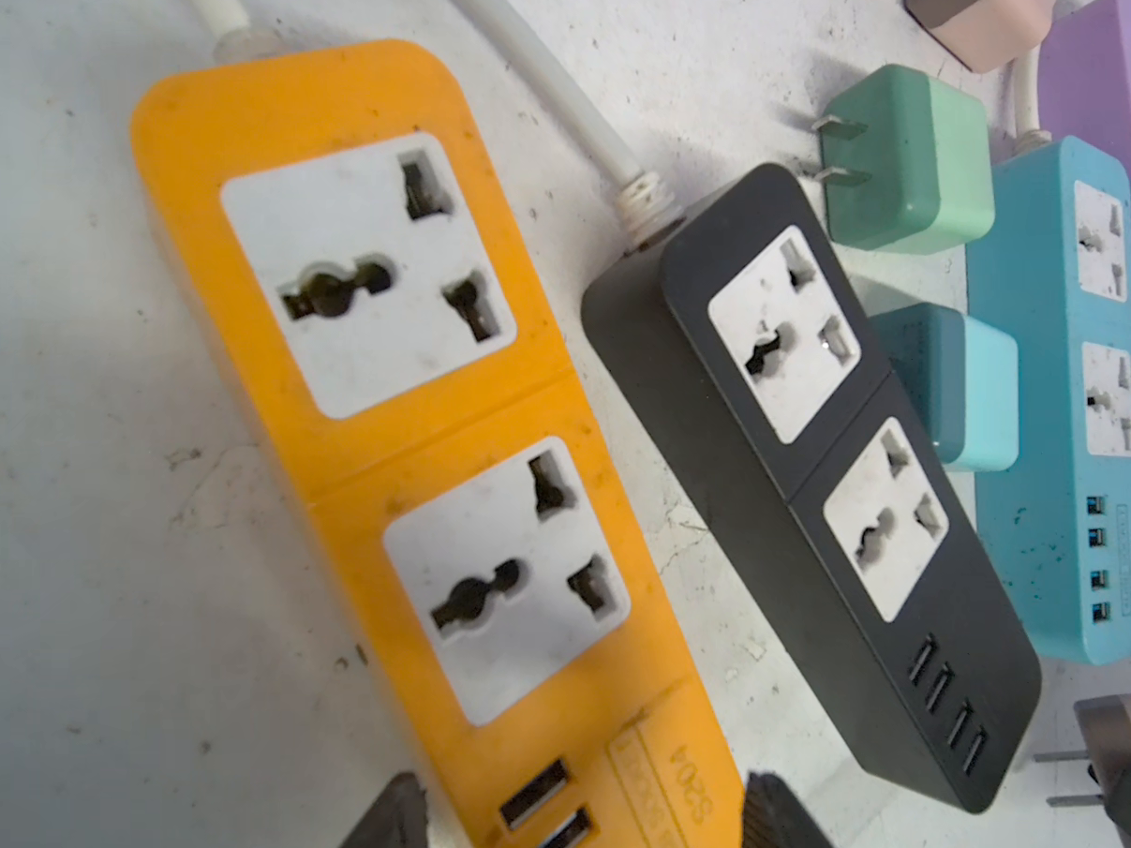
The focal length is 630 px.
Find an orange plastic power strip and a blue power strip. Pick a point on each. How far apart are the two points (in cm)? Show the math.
Orange plastic power strip: pixel (587, 780), depth ≈ 10.8 cm
Blue power strip: pixel (1050, 272), depth ≈ 20.1 cm
Gap in the image plane ≈ 18.1 cm
Depth gap = 20.1 − 10.8 = 9.3 cm
Total distance = √(gap in the image plane² + depth gap²) = √(18.1² + 9.3²) = 20.3 cm
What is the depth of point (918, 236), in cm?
18.1
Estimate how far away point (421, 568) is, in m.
0.10
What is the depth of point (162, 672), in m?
0.10
